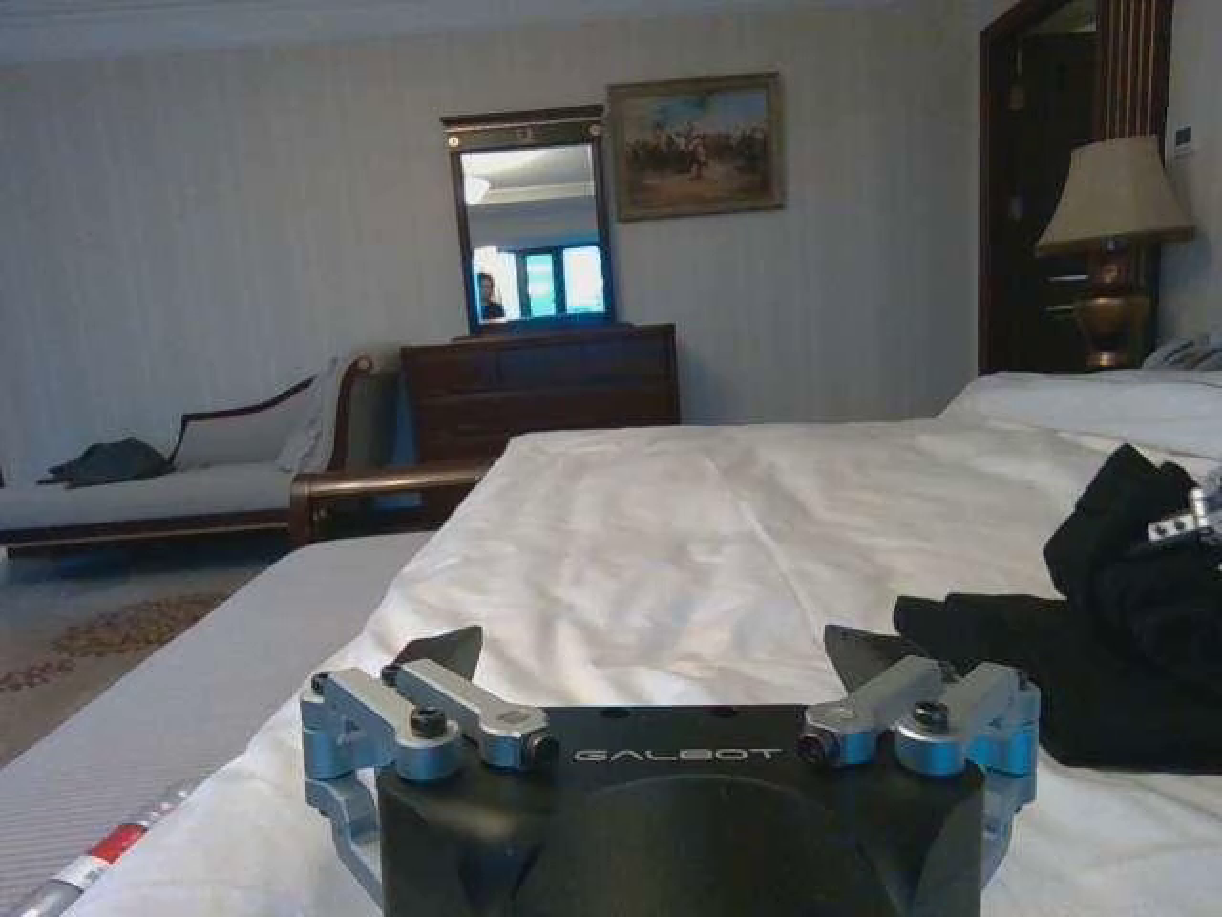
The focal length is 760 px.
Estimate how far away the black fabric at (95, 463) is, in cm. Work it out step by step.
Actual size ≈ 48.2 cm
Opposite edges: (50, 470), (160, 455)
Apparent size = sqrt((160 - 50)^2 + (470 - 455)^2) = 111 px
Depth = focal length * actual size / apparent size = 760 * 48.2 / 111 = 330.0 cm
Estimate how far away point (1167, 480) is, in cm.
42.8
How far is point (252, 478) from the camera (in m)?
3.060
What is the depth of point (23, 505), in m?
2.988
